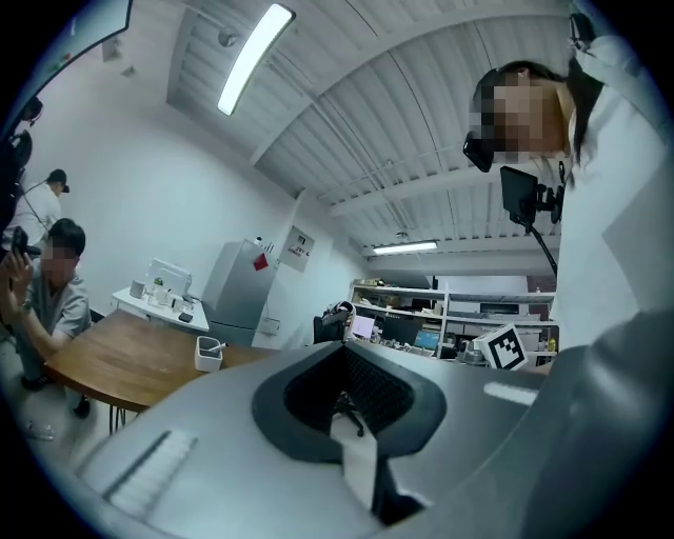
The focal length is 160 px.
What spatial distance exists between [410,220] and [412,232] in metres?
0.433

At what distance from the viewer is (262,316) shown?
1.953m

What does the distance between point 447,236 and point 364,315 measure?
2525 mm

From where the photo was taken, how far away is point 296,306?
2.379 metres

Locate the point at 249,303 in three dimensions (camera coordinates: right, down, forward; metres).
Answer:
(-0.940, 0.391, 1.505)

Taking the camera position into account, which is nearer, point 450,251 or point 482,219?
point 482,219

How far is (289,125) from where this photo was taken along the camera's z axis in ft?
5.057

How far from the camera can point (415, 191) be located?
186.3cm

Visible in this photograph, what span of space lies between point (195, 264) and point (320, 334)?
6.359ft

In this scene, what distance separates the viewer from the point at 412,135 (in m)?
1.337

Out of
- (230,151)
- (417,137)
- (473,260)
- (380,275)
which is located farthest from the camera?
(380,275)

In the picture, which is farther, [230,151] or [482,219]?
[482,219]

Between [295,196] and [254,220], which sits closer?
[254,220]

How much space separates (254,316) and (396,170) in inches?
98.11

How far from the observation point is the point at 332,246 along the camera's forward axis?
3255 millimetres

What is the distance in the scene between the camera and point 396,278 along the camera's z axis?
427.9 centimetres

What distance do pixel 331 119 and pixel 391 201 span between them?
53.30 inches

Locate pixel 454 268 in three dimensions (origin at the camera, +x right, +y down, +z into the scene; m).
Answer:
(2.472, 0.055, 2.971)

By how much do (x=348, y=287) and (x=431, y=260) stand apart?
2.041 meters

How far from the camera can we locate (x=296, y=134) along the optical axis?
1.656 meters

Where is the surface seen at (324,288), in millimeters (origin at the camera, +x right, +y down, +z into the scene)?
(-275, 438, 3037)

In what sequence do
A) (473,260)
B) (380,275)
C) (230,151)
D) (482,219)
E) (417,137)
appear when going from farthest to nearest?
(380,275) > (473,260) > (482,219) > (230,151) > (417,137)

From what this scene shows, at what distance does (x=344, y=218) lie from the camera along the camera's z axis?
10.612 feet
